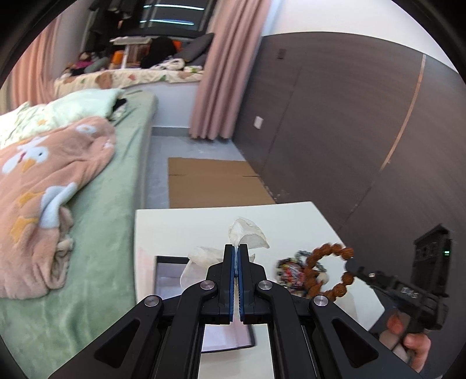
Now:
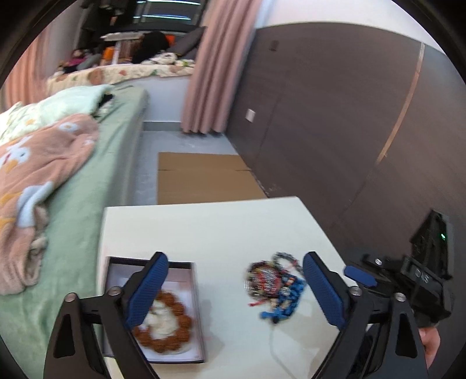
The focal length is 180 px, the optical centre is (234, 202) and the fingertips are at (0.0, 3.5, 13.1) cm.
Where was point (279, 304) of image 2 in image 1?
[304, 295]
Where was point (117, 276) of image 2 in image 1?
[160, 275]
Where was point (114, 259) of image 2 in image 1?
[161, 258]
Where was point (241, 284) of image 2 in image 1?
[272, 277]
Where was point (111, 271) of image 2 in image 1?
[157, 271]
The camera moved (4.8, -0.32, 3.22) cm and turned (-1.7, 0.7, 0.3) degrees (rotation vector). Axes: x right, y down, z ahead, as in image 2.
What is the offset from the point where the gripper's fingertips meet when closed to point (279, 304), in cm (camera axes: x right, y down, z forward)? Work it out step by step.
In image 1: (304, 295)
Lens distortion: too large to triangulate
Depth: about 22.6 cm
Right of the camera: about 6.6 cm
Down from the camera: about 14.9 cm
From the fingertips = (right, down, depth) - fingertips = (6.6, 14.9, 22.6) - (0.0, 3.5, 13.1) = (6.6, 11.4, 9.5) cm
Between the fingers? no
